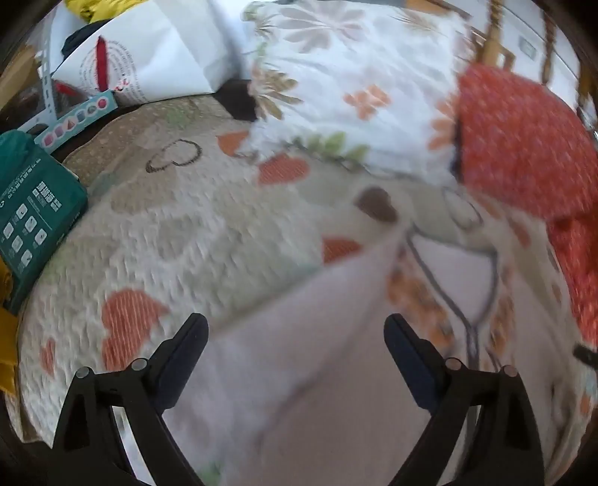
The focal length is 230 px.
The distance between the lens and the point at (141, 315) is 18.2 cm.
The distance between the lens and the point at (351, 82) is 31.5 cm.
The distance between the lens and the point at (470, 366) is 17.3 cm.
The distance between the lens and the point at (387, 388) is 16.8 cm.
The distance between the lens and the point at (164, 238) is 24.4 cm.
